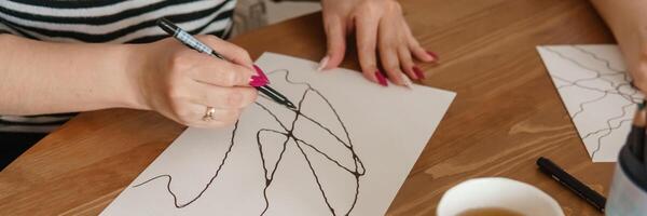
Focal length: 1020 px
distance between the pen barrel at (x=572, y=184) and the spot at (x=475, y=146): 4.8 inches
camera-to-pen barrel at (x=572, y=184) distance: 42.1 inches
the spot at (x=389, y=177) camera distance: 43.2 inches
distance camera to the spot at (x=475, y=146): 44.9 inches
Euclidean distance the spot at (x=371, y=177) to the spot at (x=368, y=183): 0.4 inches
measured depth of the spot at (x=371, y=177): 43.2 inches
